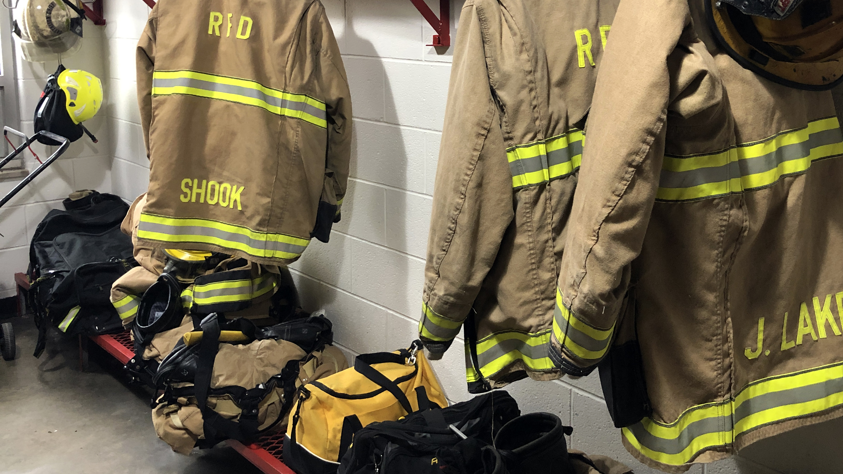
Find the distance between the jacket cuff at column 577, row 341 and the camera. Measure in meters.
The jacket cuff at column 577, row 341 is at a depth of 1.450 meters.
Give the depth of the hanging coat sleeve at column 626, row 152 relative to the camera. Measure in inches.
The hanging coat sleeve at column 626, row 152 lies at roughly 54.9 inches from the camera.
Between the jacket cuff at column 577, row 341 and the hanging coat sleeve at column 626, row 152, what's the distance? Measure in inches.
Measured point to point, the jacket cuff at column 577, row 341 and the hanging coat sleeve at column 626, row 152 are 10.8 inches apart.
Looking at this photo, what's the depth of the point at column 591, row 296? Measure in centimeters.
The point at column 591, row 296 has a depth from the camera of 141.2 centimeters.
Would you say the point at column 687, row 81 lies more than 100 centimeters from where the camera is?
Yes.
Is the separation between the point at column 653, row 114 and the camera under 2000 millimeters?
Yes.
